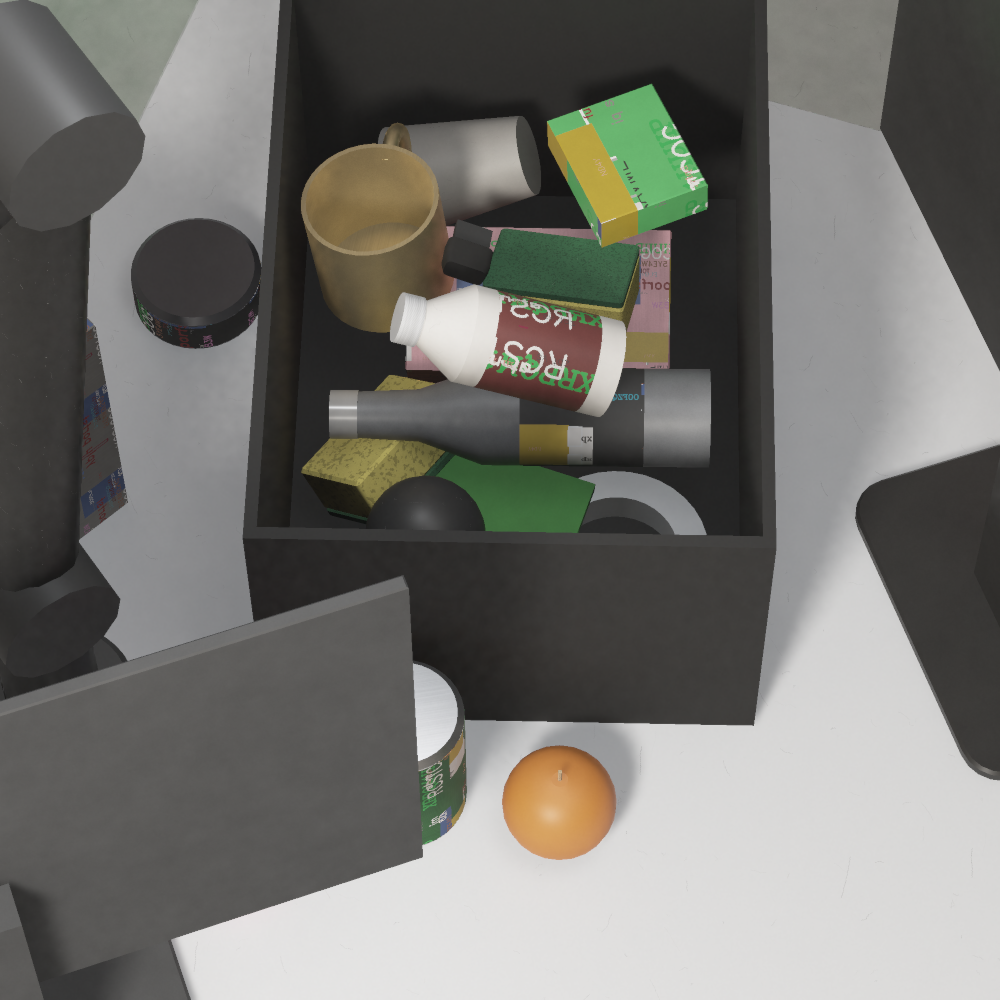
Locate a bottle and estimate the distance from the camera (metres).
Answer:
[516,346], 2.080 metres

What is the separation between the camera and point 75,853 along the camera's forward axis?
1.834 m

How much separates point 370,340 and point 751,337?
0.956 feet

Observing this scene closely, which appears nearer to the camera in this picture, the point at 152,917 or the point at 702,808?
the point at 152,917

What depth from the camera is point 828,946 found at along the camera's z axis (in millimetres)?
2116

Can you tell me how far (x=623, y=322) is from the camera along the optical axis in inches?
85.44

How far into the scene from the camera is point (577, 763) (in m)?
2.111

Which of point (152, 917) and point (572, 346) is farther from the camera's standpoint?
point (572, 346)

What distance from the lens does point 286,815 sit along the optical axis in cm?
188.3

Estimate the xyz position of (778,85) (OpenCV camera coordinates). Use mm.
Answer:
(261, -388, 3339)

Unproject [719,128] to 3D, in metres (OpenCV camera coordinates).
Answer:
(0.143, -0.242, 2.319)

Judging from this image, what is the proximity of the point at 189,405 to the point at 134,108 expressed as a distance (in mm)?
1073

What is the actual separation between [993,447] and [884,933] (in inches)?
13.51

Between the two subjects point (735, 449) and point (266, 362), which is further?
point (735, 449)

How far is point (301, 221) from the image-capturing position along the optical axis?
231.3cm

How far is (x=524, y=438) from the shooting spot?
2.149 metres

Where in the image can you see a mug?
(375, 230)

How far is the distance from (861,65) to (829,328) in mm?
1063

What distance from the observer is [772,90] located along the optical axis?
3.337 metres
